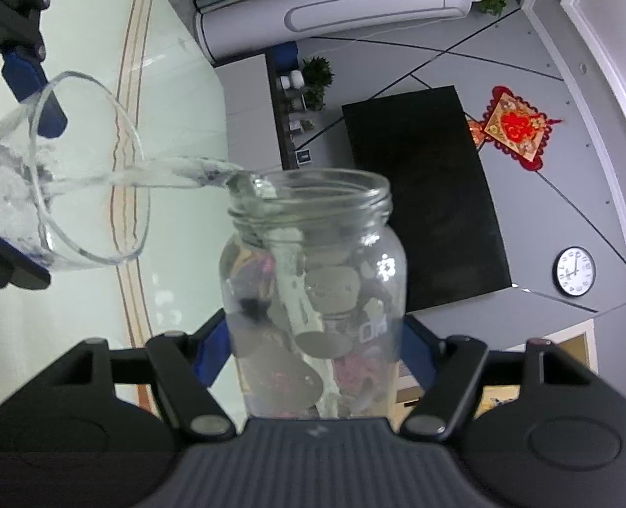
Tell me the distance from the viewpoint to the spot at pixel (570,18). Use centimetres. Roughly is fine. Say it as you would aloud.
One hundred fifty-nine centimetres

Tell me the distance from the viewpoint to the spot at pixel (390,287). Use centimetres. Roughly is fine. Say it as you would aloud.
Ten centimetres

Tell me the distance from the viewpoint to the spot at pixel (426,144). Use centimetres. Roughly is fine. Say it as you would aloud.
One hundred ninety centimetres

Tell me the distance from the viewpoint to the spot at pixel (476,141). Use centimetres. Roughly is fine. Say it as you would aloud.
One hundred ninety-nine centimetres

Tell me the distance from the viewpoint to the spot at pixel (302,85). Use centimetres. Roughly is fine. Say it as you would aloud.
Two hundred twelve centimetres

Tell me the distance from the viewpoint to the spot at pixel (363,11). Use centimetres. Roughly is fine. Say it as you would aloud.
One hundred eighty-nine centimetres

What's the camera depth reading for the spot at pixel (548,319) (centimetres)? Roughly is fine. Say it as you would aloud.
One hundred seventy-eight centimetres

